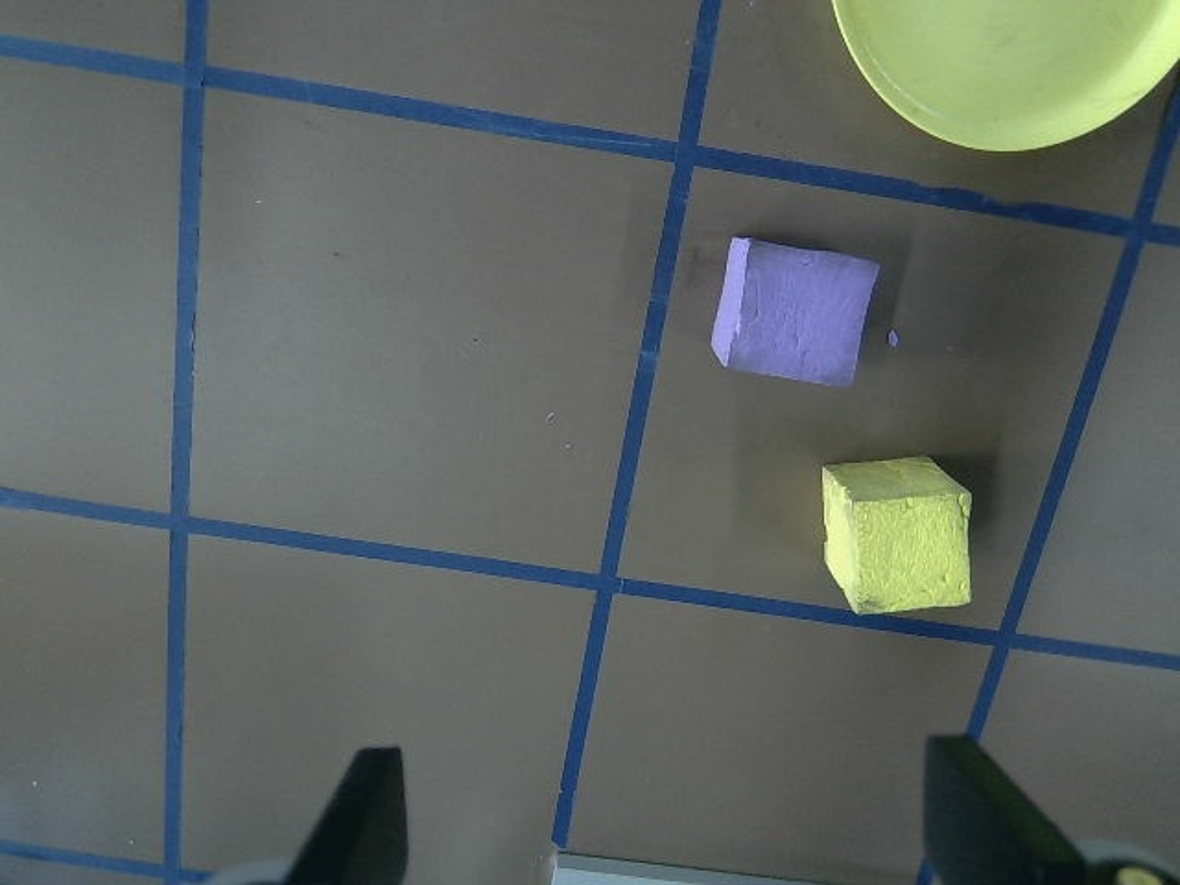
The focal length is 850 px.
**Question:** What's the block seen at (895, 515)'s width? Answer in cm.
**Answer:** 7.2 cm

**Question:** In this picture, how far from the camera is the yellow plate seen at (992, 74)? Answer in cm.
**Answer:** 40.8 cm

